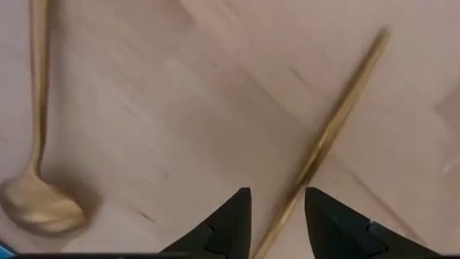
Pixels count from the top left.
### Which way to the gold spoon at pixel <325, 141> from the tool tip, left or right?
right

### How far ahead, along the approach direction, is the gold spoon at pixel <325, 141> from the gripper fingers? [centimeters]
2.3 centimeters

